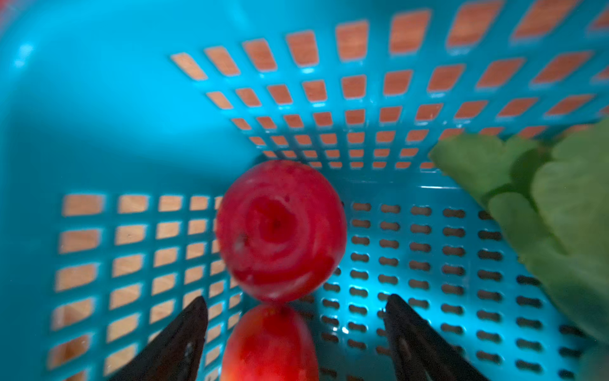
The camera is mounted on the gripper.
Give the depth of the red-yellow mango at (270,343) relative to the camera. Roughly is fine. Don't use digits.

ninety-four millimetres

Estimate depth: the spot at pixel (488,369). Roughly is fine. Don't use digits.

one hundred three millimetres

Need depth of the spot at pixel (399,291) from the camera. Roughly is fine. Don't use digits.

one hundred fifteen millimetres

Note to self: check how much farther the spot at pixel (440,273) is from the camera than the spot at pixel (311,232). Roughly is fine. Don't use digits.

twenty-seven millimetres

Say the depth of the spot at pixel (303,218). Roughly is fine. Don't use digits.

eighty-four millimetres

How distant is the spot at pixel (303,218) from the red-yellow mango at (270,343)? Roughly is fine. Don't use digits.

fifty-six millimetres

